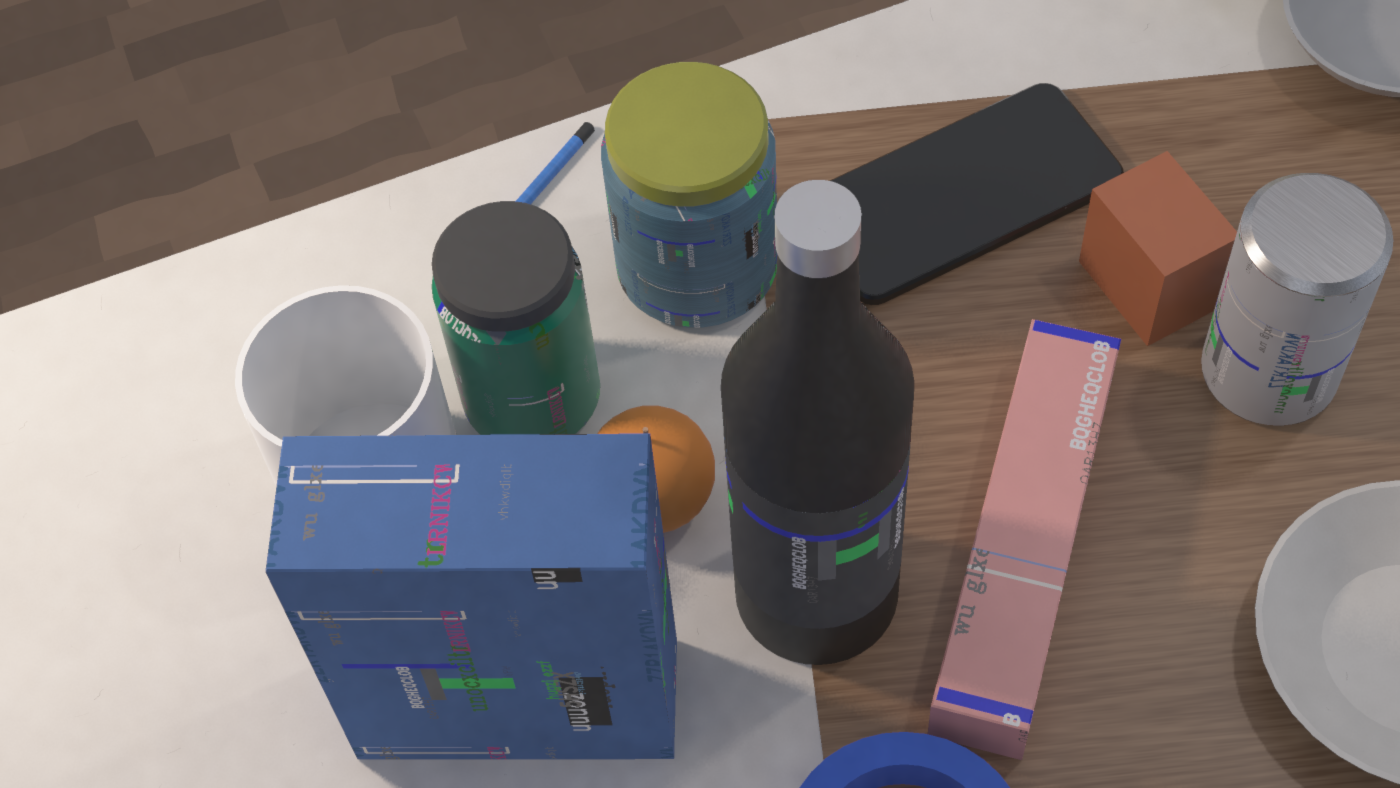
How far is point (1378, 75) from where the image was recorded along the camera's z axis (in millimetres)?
1148

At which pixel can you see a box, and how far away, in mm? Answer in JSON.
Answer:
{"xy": [481, 592], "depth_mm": 830}

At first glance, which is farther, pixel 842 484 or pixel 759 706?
pixel 759 706

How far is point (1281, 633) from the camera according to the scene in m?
0.976

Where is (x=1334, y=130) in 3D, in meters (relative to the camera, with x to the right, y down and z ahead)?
(0.330, -0.137, 1.137)

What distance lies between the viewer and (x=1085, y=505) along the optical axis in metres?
1.032

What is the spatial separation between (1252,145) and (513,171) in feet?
1.264

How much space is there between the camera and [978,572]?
0.978m

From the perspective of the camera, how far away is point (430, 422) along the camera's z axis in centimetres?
97.5

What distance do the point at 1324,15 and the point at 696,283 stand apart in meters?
0.386

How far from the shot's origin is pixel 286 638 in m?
1.016

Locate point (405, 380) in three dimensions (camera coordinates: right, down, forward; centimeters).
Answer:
(-14.1, -0.6, 104.7)

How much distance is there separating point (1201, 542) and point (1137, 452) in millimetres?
55

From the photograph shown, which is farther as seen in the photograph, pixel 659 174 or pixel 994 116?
pixel 994 116

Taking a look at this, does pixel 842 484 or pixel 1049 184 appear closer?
pixel 842 484

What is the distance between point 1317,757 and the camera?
0.964 metres

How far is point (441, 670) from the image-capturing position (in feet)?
2.936

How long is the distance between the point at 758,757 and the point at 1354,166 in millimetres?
444
